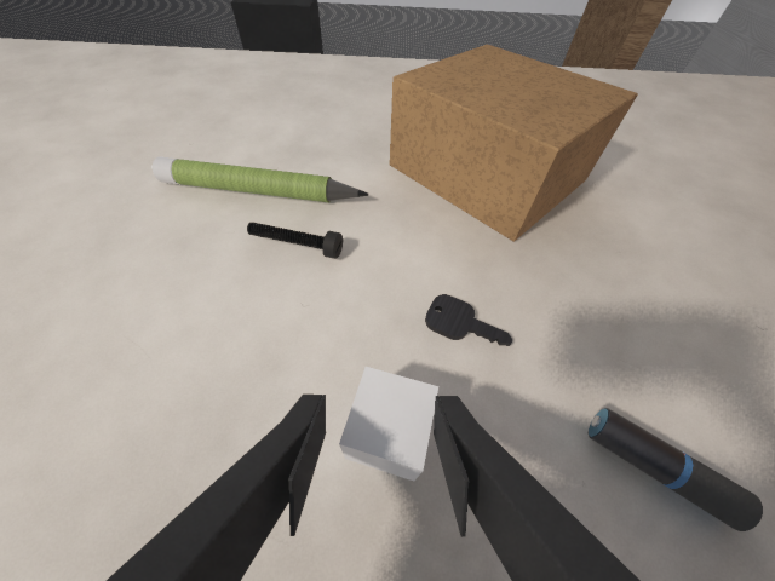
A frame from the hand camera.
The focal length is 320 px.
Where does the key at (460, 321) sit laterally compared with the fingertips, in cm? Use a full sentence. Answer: The arm's lateral step to align the jaws with the key at (460, 321) is 4.0 cm right.
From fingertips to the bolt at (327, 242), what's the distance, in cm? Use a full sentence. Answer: The distance from the fingertips to the bolt at (327, 242) is 10.0 cm.
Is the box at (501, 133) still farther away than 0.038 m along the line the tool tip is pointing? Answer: yes
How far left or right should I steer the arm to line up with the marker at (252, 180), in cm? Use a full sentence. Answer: Relative to the jaws, the side-to-side position of the marker at (252, 180) is 8.5 cm left.
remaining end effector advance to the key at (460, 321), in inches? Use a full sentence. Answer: In the gripper's forward direction, the gap from the tips to the key at (460, 321) measures 2.1 in.
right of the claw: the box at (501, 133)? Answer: yes
